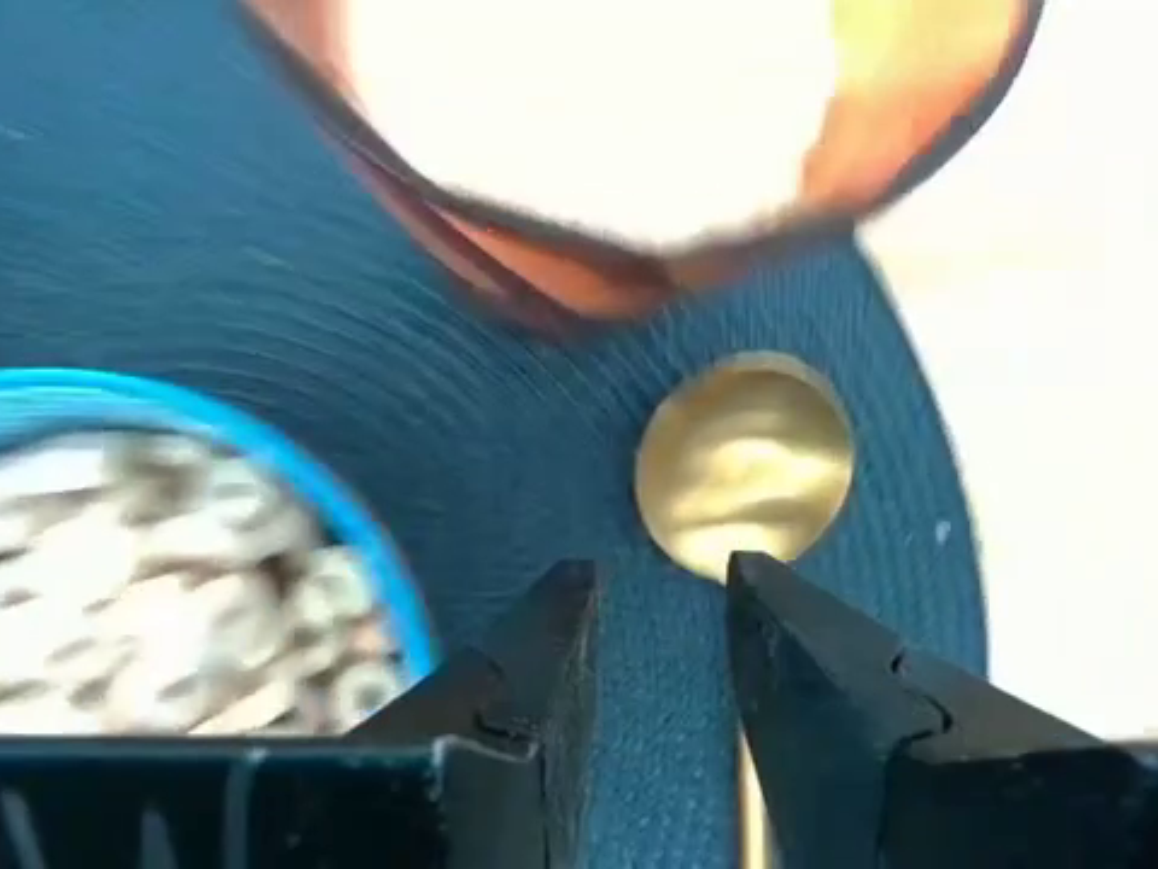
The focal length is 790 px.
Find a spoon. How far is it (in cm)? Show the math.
Position in the image: (746, 467)
Opposite edges: (642, 518), (845, 417)
Size in pixels = √((845 − 642)² + (518 − 417)²) = 227 px
Actual size ≈ 5.3 cm
Depth = focal length × actual size / size in pixels = 790 × 5.3 / 227 = 18.4 cm
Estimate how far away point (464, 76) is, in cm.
18.8
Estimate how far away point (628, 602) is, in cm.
18.5
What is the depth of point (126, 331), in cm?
17.5
